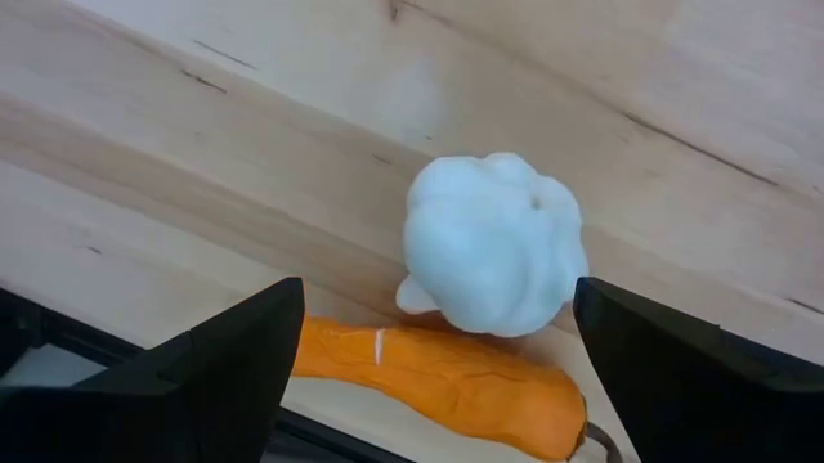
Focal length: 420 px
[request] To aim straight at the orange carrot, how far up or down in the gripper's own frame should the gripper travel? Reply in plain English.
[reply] Move 5.4 cm down.
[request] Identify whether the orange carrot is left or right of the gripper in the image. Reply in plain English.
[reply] Right.
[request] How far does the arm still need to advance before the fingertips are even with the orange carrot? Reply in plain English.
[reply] Around 2.2 cm to go.
